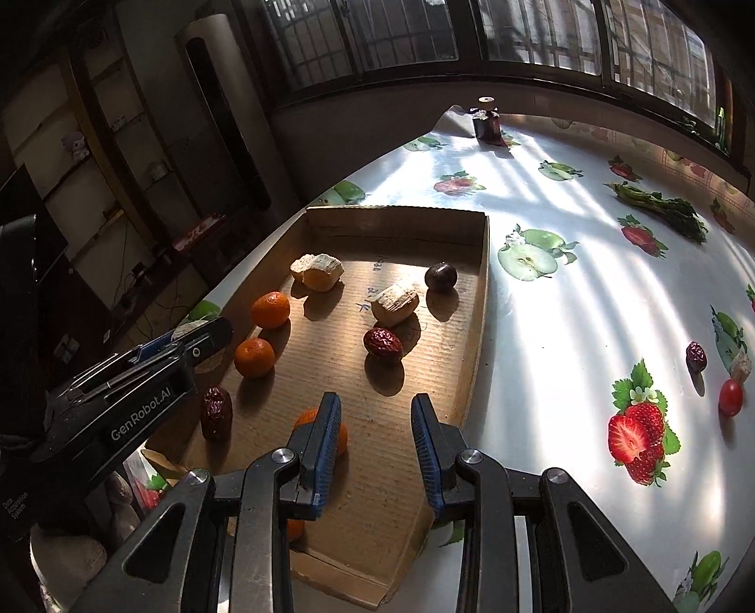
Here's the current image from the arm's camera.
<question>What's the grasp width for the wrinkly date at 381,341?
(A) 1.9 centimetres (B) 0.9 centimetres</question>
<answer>(A) 1.9 centimetres</answer>
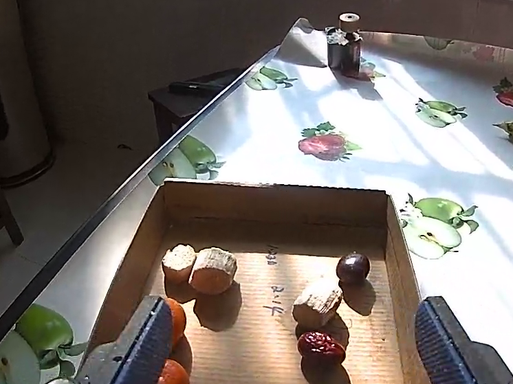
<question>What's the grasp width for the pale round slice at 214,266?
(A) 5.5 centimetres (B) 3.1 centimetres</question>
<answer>(B) 3.1 centimetres</answer>
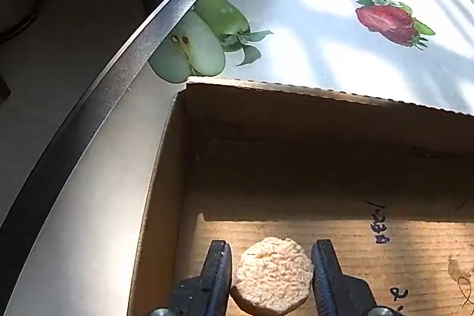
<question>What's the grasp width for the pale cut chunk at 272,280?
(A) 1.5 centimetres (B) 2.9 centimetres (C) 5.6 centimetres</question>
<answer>(B) 2.9 centimetres</answer>
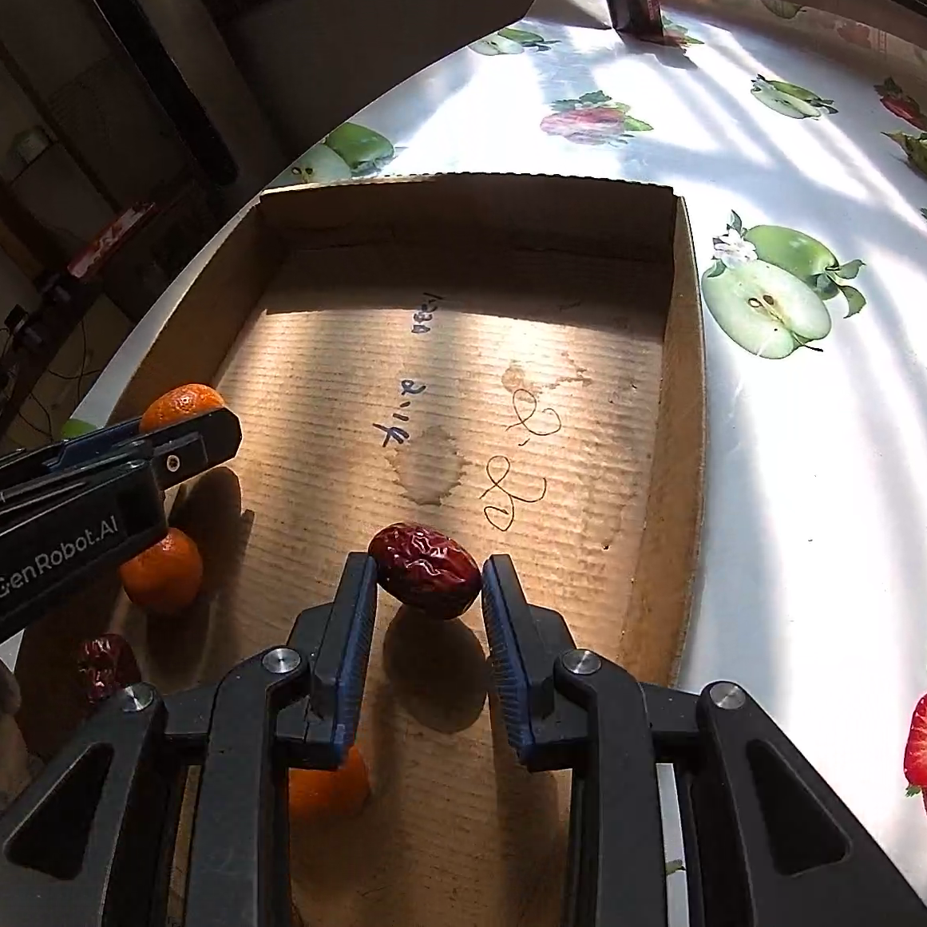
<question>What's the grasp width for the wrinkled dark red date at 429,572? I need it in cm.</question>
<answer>2.0 centimetres</answer>
